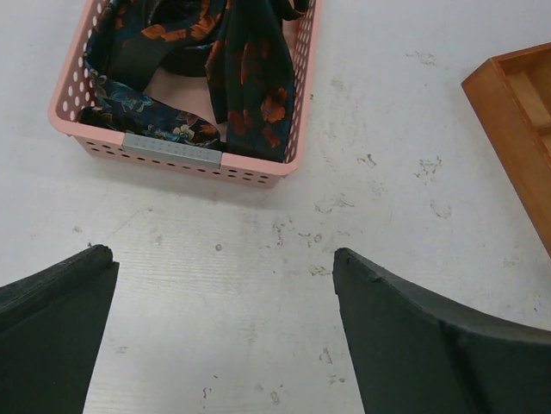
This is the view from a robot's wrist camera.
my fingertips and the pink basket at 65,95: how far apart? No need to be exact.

approx. 24 cm

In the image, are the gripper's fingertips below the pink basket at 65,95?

yes

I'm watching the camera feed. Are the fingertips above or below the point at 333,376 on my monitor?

above

